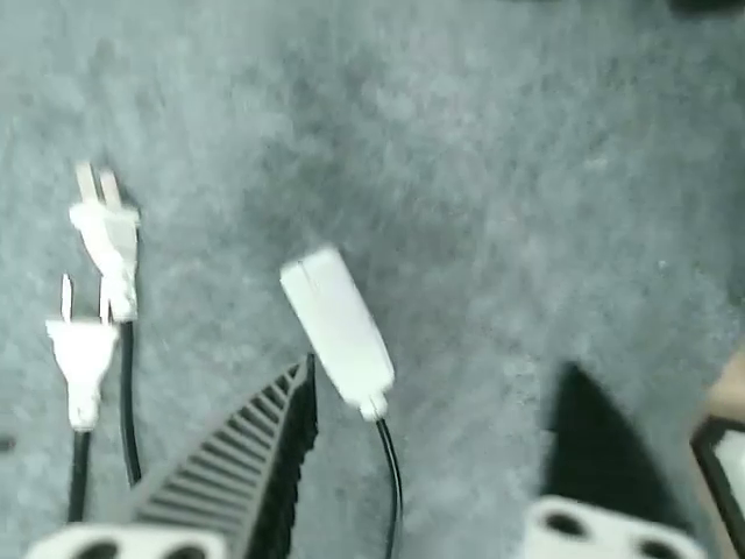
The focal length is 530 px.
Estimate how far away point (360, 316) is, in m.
0.176
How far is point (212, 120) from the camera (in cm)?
17.1
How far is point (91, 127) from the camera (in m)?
0.170
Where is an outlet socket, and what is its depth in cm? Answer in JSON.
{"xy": [339, 332], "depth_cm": 17.6}
